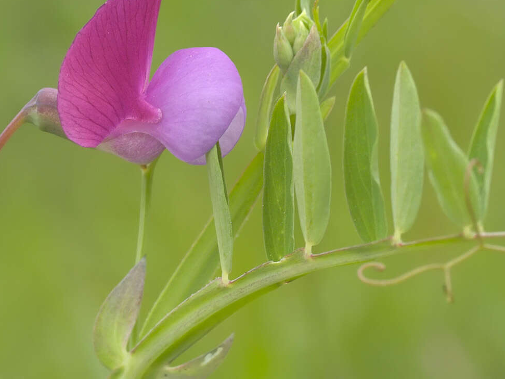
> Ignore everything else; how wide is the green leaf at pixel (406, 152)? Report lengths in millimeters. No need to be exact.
4
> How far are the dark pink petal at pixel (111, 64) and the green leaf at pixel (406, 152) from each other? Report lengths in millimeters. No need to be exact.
43
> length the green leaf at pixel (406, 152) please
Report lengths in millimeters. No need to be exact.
25
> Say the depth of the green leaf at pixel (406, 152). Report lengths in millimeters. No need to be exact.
177
